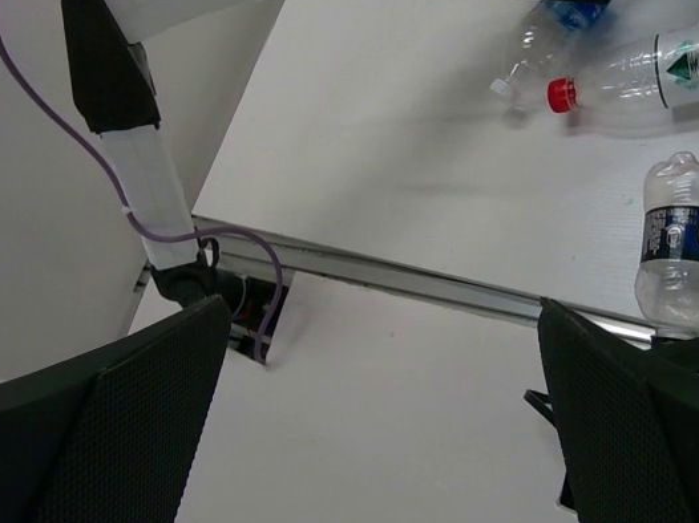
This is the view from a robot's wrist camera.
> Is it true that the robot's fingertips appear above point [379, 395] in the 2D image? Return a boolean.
true
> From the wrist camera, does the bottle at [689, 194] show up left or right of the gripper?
right
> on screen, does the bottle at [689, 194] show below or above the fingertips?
above
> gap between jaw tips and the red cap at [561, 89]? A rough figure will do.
0.41 metres
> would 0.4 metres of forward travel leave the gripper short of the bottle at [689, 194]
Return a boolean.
false
